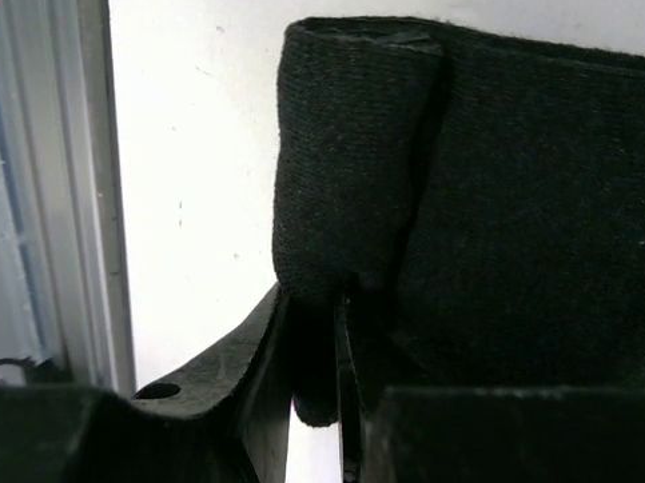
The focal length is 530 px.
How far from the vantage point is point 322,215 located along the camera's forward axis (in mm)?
125

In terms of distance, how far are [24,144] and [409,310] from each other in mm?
196

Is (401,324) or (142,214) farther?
(142,214)

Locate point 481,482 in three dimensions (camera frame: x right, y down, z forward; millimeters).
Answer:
(9, 14, 31)

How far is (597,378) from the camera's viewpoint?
119mm

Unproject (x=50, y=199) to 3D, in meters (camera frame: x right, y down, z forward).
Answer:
(-0.127, -0.020, 0.245)

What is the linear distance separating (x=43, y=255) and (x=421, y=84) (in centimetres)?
23.5

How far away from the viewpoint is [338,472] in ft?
0.676

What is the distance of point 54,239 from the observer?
26.0cm

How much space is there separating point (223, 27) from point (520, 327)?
0.115 meters

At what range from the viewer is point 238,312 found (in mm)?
201

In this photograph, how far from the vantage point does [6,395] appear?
3.5 centimetres

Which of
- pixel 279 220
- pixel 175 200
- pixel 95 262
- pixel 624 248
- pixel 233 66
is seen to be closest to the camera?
pixel 624 248

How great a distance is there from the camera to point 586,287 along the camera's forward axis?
113mm

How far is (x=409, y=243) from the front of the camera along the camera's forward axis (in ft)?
0.436

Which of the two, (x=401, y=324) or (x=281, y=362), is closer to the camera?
(x=281, y=362)

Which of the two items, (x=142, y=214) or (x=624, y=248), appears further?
(x=142, y=214)

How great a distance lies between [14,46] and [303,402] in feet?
0.606

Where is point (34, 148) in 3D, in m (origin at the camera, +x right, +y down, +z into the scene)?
(-0.129, -0.042, 0.236)

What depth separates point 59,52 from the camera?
0.647 feet

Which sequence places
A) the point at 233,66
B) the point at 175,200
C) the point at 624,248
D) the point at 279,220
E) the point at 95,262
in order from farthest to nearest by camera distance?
the point at 95,262 > the point at 175,200 > the point at 233,66 > the point at 279,220 > the point at 624,248
